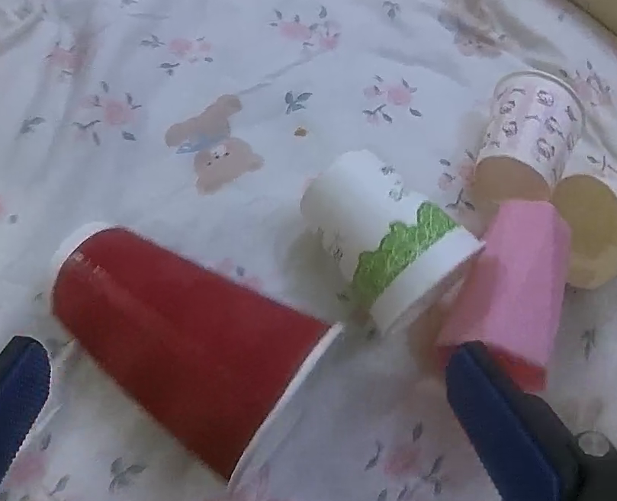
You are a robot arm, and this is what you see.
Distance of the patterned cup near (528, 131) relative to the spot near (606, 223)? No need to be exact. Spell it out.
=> Seventy-three millimetres.
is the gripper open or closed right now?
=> it's open
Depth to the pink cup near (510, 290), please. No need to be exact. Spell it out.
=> Two hundred nineteen millimetres.
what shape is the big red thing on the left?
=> a tapered cylinder
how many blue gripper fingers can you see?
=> there are two blue gripper fingers.
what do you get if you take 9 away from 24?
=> 15
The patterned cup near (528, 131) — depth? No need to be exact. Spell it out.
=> Two hundred fifty-three millimetres.
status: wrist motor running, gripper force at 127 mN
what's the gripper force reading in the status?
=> 127 mN
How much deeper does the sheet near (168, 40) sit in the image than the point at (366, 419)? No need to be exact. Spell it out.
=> Sixty-three millimetres.
